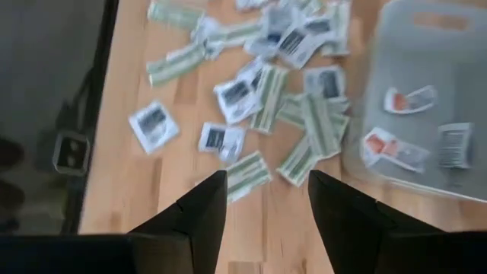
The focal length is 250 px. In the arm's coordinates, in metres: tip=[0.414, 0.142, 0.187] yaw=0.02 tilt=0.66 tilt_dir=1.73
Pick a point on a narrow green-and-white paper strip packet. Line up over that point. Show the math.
Narrow green-and-white paper strip packet: pixel (271, 86)
Spot straight below the gripper: (273, 199)
Gap right in the image ~ 0.000 m
Gap up in the image ~ 0.142 m
Image right, in the arm's axes = (cos(yaw), sin(yaw)) = (cos(0.02), sin(0.02)) = (1.000, 0.020)
Image up, in the arm's axes = (-sin(yaw), cos(yaw)) = (-0.020, 1.000)
Move = gap right * image right + gap up * image up = 0.000 * (1.000, 0.020) + 0.142 * (-0.020, 1.000) = (-0.003, 0.142) m
Target = tip + move = (0.414, 0.142) + (-0.003, 0.142) = (0.411, 0.284) m
Length of the move = sqrt((-0.003)**2 + 0.142**2) = 0.142 m
Already lined up (within 0.02 m)? 0.142 >= 0.02, so no
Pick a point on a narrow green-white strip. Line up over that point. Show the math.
Narrow green-white strip: pixel (301, 160)
Spot straight below the gripper: (273, 199)
Gap right in the image ~ 0.035 m
Gap up in the image ~ 0.045 m
Image right, in the arm's axes = (cos(yaw), sin(yaw)) = (cos(0.02), sin(0.02)) = (1.000, 0.020)
Image up, in the arm's axes = (-sin(yaw), cos(yaw)) = (-0.020, 1.000)
Move = gap right * image right + gap up * image up = 0.035 * (1.000, 0.020) + 0.045 * (-0.020, 1.000) = (0.034, 0.046) m
Target = tip + move = (0.414, 0.142) + (0.034, 0.046) = (0.448, 0.188) m
Length of the move = sqrt(0.034**2 + 0.046**2) = 0.057 m
Already lined up (within 0.02 m)? 0.057 >= 0.02, so no
